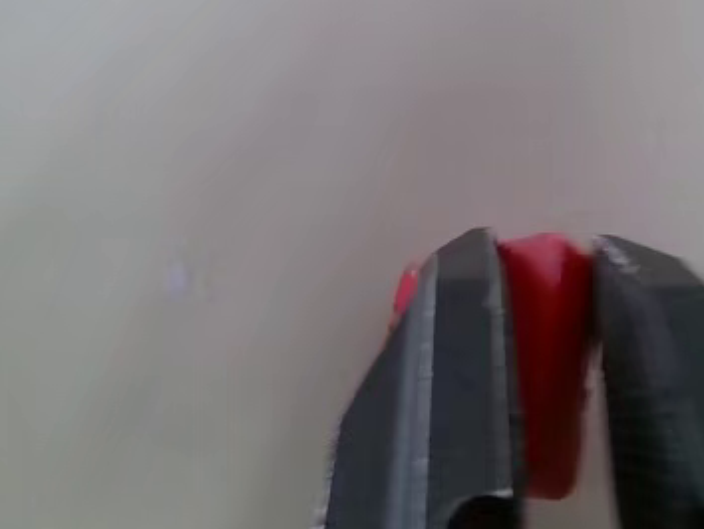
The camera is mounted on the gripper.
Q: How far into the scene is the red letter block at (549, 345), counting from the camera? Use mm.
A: About 90 mm.
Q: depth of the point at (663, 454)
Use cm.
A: About 6.4 cm.
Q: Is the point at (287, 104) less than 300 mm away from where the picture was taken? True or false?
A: True.
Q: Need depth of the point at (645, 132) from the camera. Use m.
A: About 0.115 m.
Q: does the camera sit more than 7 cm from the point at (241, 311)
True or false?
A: True.
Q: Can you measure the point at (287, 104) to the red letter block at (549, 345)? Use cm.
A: About 6.4 cm.
